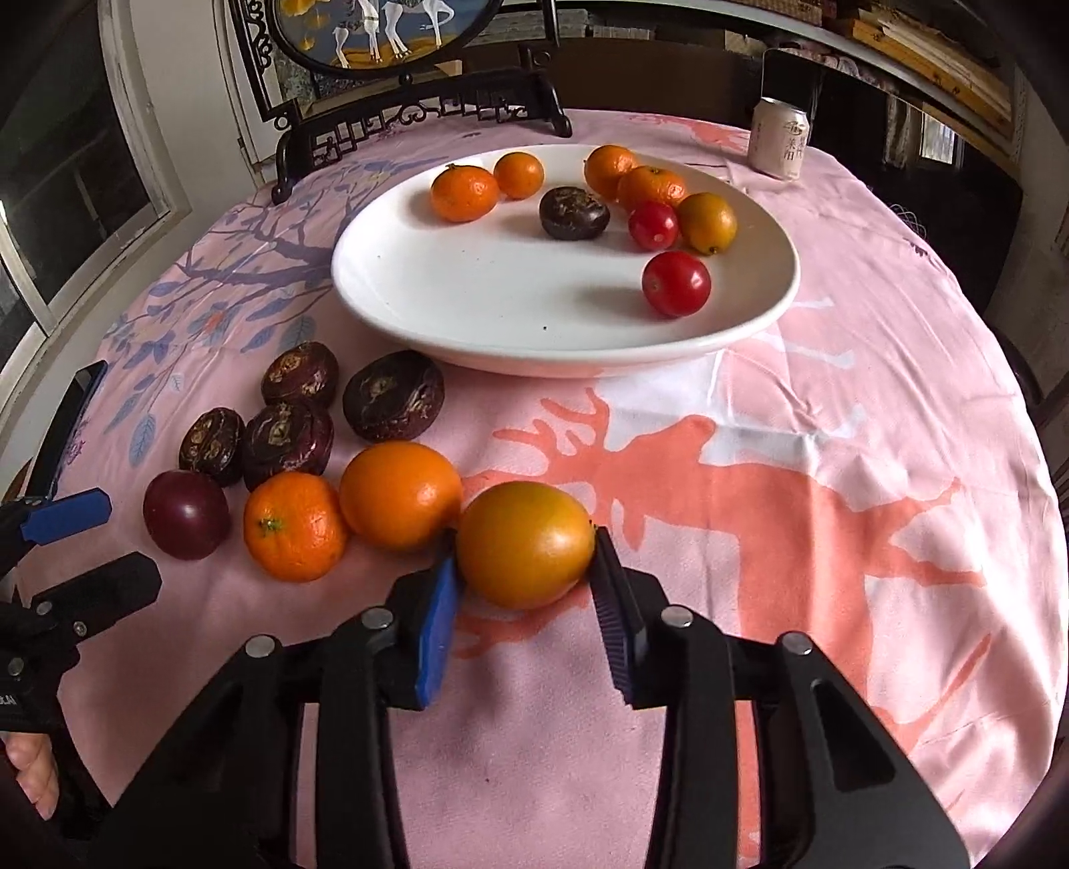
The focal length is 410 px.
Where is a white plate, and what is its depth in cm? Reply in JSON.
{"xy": [467, 313], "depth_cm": 18.8}
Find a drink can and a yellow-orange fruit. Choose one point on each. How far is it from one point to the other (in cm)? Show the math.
Drink can: at (780, 136), depth: about 27.8 cm
Yellow-orange fruit: at (525, 543), depth: about 10.0 cm
Offset in the image plane: about 42.4 cm
Depth offset = 27.8 - 10.0 = 17.8 cm
Total distance = sqrt(offset in the image plane^2 + depth offset^2) = sqrt(42.4^2 + 17.8^2) = 46.0 cm
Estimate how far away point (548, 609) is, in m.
0.117
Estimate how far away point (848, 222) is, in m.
0.245
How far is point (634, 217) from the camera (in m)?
0.201
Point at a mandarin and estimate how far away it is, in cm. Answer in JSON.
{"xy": [293, 525], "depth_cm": 11.0}
